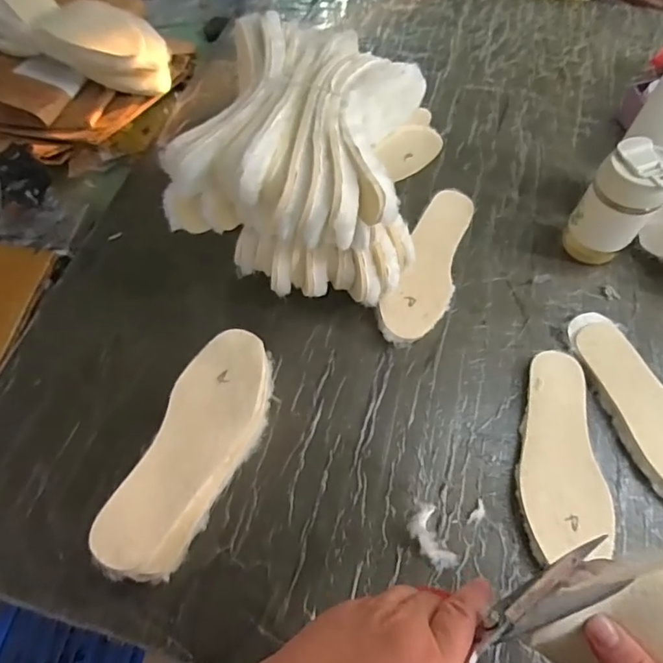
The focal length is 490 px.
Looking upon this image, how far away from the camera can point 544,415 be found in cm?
55.4

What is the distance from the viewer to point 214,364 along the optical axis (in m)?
0.52

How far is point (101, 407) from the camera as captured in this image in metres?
0.58

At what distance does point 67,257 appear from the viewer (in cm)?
69.7

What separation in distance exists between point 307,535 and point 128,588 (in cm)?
18.5

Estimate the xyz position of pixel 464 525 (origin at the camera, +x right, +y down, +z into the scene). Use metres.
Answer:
(0.141, 0.207, 0.518)

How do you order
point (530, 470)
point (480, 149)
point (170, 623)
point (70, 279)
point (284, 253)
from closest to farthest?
point (170, 623), point (530, 470), point (284, 253), point (70, 279), point (480, 149)

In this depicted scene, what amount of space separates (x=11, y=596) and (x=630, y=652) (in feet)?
1.76

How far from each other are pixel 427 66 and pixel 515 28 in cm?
20.6

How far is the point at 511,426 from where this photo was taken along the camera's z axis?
572mm

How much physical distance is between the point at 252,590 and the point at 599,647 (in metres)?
0.34

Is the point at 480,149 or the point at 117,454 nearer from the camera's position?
the point at 117,454

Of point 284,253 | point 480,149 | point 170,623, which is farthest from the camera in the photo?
point 480,149

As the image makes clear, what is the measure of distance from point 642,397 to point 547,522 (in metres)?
0.19

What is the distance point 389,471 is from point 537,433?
171 mm

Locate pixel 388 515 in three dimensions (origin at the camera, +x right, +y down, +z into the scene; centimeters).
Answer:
(6.2, 19.8, 52.4)

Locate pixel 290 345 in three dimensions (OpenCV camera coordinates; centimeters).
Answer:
(-5.3, 1.8, 62.0)

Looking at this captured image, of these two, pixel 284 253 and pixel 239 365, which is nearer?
pixel 239 365

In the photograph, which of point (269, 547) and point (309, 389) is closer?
point (269, 547)

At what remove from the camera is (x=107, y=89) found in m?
0.79

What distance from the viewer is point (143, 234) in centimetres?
68.5

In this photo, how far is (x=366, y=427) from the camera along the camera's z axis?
57.3 centimetres

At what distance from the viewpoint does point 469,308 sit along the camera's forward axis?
64.9 cm
